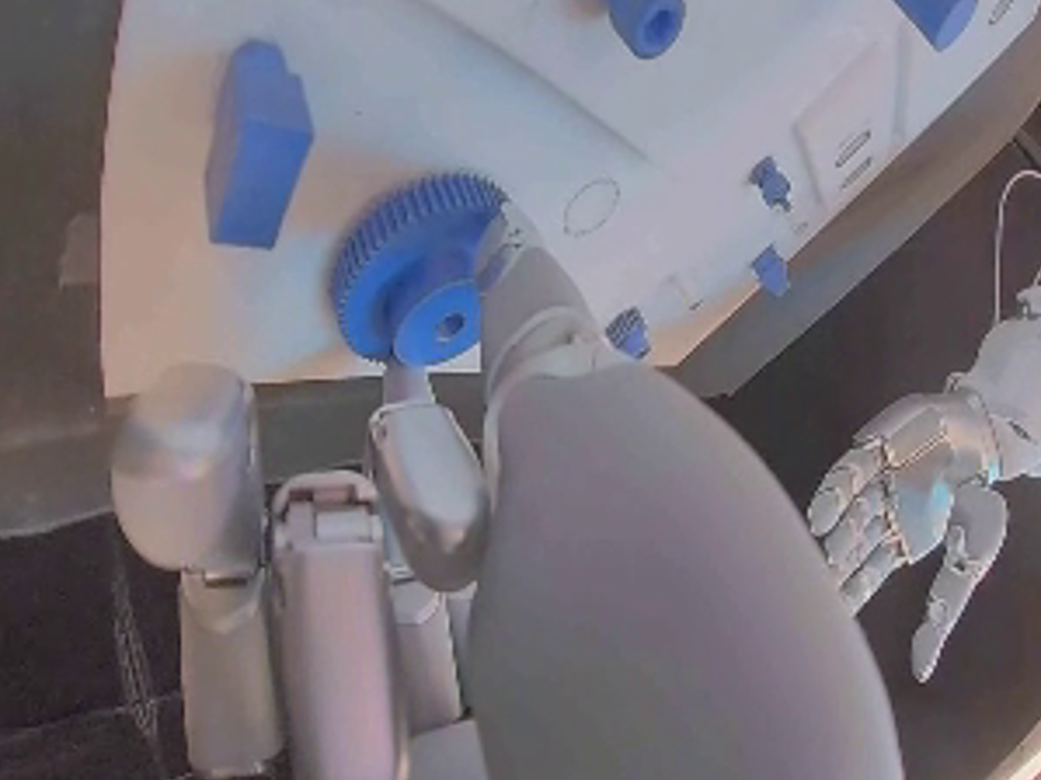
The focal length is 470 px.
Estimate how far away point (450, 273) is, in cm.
11.8
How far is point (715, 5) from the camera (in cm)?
9.6
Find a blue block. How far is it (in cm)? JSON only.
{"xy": [262, 137], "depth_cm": 5.7}
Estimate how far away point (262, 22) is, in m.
0.063
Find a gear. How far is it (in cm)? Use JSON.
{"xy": [416, 273], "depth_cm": 11.8}
